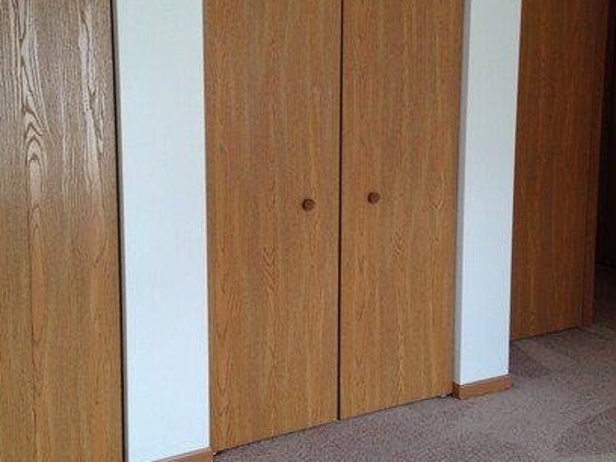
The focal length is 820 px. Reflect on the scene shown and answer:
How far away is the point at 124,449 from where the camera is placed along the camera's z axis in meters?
2.81

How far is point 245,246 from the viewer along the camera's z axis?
2.93 m

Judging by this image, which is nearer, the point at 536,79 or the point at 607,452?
the point at 607,452

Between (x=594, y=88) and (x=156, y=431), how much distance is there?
283cm

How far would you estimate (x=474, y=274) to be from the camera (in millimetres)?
3469

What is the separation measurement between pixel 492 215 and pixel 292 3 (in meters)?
1.27

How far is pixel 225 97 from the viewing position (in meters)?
2.80

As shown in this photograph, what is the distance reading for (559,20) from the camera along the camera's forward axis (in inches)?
159

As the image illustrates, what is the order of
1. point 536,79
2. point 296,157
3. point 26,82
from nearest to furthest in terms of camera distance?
point 26,82, point 296,157, point 536,79

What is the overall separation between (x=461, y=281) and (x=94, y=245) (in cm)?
156

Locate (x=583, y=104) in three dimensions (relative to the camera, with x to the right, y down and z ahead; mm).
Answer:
(1417, -650, 4213)

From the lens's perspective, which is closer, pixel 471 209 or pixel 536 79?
pixel 471 209

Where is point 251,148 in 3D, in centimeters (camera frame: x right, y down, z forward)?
(-20, -29, 288)

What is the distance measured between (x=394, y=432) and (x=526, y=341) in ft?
4.37

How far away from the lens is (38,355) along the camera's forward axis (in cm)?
260

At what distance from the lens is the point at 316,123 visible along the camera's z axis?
299 cm

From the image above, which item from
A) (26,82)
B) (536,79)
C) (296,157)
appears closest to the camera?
(26,82)

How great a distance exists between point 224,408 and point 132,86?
120 cm

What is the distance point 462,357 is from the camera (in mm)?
3491

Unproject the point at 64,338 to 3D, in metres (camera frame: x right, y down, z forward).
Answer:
(-0.79, 0.35, 2.64)

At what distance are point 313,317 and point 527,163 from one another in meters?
1.59

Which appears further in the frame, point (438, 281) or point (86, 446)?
point (438, 281)

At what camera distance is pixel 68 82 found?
2.52 m
